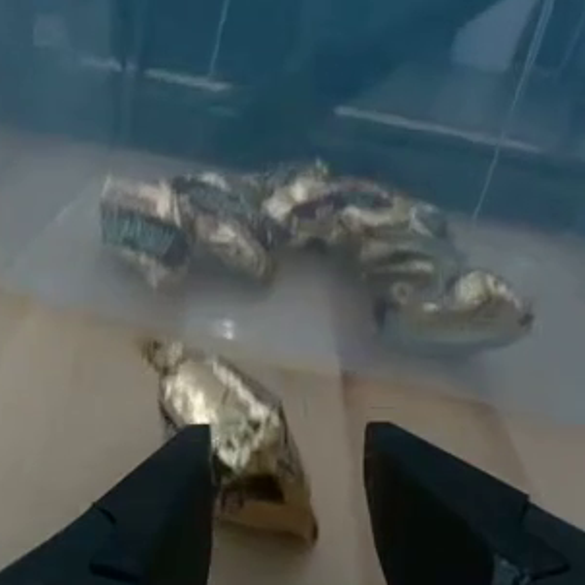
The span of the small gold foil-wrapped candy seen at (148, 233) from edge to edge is 3.0 cm.
